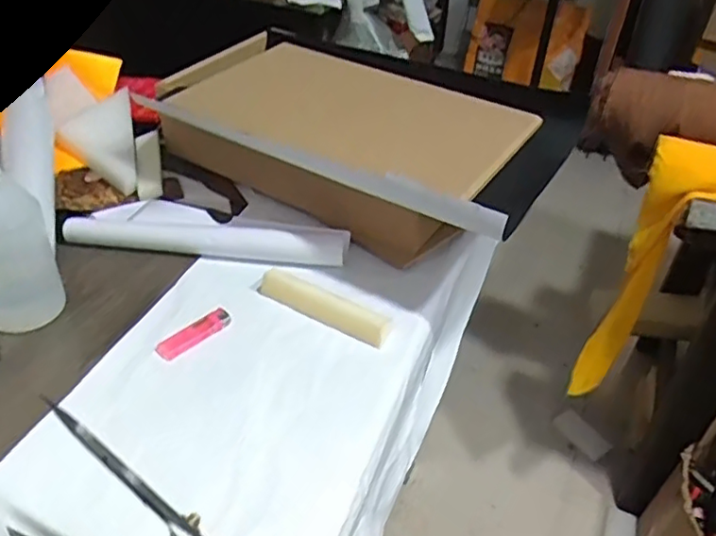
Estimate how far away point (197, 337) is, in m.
0.62
